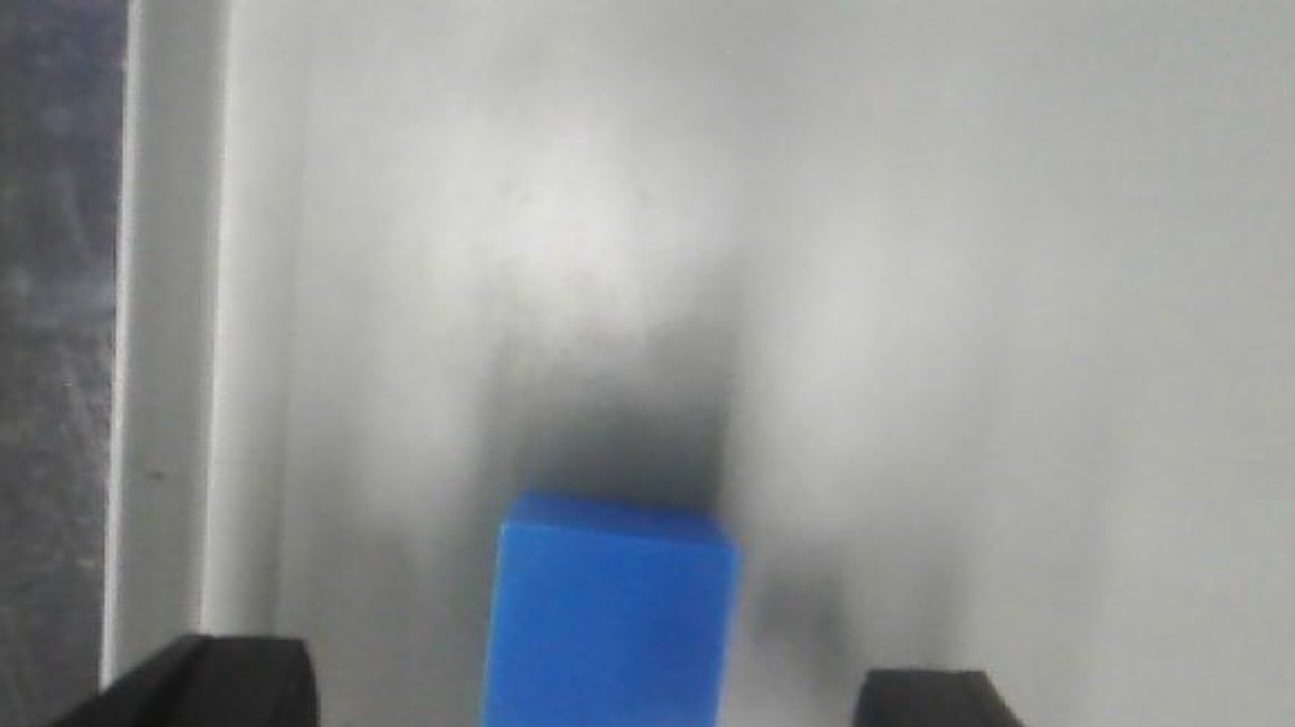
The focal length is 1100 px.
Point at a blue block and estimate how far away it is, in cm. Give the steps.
Position in the image: (614, 636)
Endpoints: (491, 620), (726, 646)
Span in the image = sqrt((726 - 491)^2 + (646 - 620)^2) = 236 px
Actual span: about 3.6 cm
Distance from the camera = focal length * actual span / span in the image = 1100 * 3.6 / 236 = 16.8 cm
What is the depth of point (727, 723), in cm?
20.1
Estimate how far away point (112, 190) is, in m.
0.193
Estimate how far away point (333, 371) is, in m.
0.191
